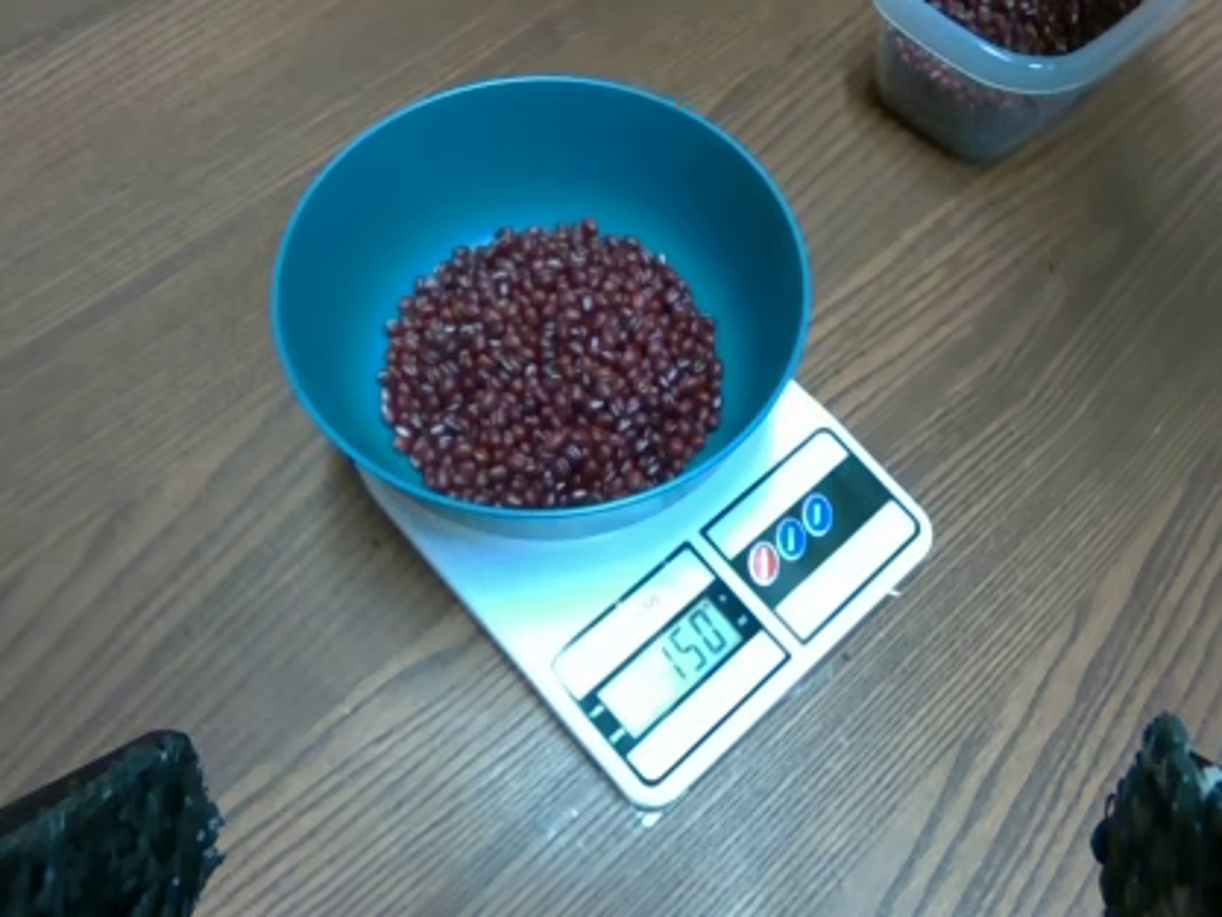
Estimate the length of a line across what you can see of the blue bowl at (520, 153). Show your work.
Physical size ≈ 16.3 cm
Opposite edges: (374, 129), (711, 467)
Size in the image = sqrt((711 - 374)^2 + (467 - 129)^2) = 477 px
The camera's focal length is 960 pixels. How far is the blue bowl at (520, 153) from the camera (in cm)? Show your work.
Distance = focal length * physical size / size in the image = 960 * 16.3 / 477 = 32.8 cm
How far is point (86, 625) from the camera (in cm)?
34.2
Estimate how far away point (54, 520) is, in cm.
35.9
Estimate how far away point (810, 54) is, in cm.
49.6
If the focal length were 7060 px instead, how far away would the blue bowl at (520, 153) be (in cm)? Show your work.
Distance = focal length * physical size / size in the image = 7060 * 16.3 / 477 = 241.3 cm
